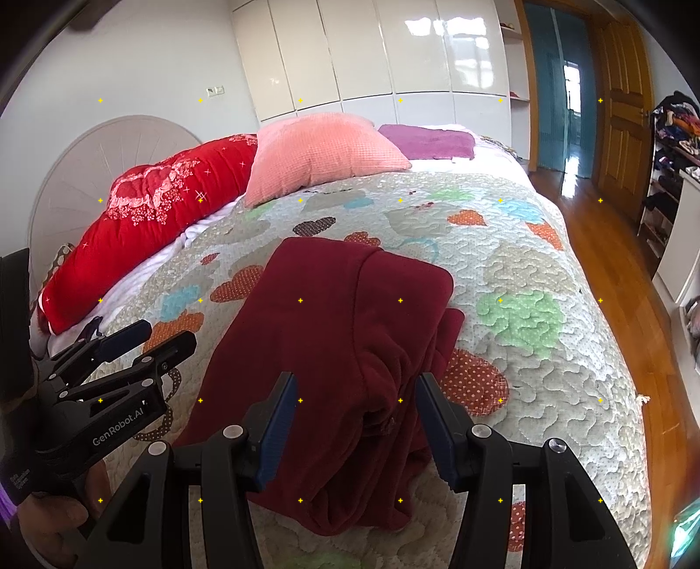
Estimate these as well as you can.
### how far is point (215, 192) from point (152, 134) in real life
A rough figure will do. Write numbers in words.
one hundred twenty-five centimetres

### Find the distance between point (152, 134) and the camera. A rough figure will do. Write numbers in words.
one hundred nine centimetres

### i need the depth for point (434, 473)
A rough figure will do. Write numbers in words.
sixteen centimetres

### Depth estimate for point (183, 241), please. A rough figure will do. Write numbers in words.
sixty-one centimetres

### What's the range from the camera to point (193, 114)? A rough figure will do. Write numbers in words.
one hundred thirty-three centimetres

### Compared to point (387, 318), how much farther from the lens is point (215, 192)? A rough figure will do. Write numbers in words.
forty-eight centimetres

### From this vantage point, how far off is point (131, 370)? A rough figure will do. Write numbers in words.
eleven centimetres

